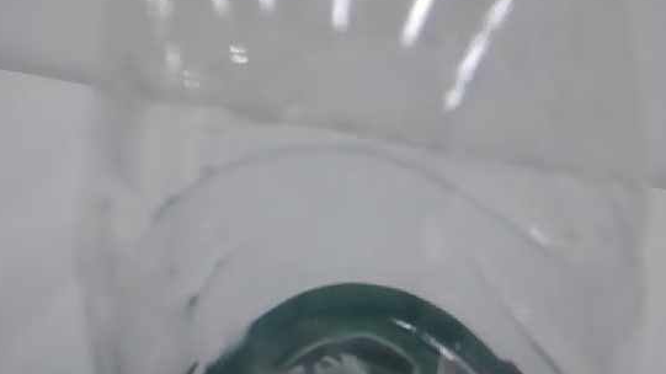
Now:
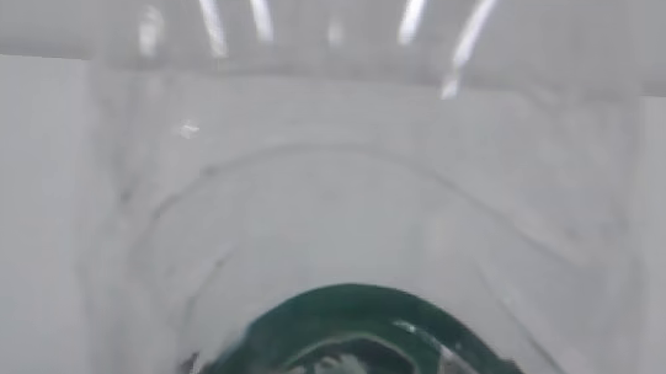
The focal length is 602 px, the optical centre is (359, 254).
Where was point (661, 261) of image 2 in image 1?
[606, 317]
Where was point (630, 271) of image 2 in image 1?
[583, 322]
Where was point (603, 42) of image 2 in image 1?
[587, 136]
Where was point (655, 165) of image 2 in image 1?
[614, 242]
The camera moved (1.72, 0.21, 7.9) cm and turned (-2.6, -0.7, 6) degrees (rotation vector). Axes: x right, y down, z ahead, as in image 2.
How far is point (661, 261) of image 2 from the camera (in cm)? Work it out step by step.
Same point in image 1: (606, 317)
Lens distortion: small
Corrected for the turn = (606, 317) rotated by (2.6, 0.7, -6) degrees = (618, 263)
Shift in x = 618 - 661 = -43 px
Pixels from centre = 618 - 359 = 259 px
Depth = (focal length × move right - pixels from centre × move ahead) / shift = (602 × 1.72 - 259 × 7.9) / (-43) = (1035.44 - 2046.1) / (-43) = -1010.66 / (-43) = 23.5 cm
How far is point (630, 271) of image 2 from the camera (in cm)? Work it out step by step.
Same point in image 1: (583, 322)
Lens distortion: small
Corrected for the turn = (583, 322) rotated by (2.6, 0.7, -6) degrees = (595, 271)
Shift in x = 595 - 630 = -35 px
Pixels from centre = 595 - 359 = 236 px
Depth = (focal length × move right - pixels from centre × move ahead) / shift = (602 × 1.72 - 236 × 7.9) / (-35) = (1035.44 - 1864.4) / (-35) = -828.96 / (-35) = 23.7 cm
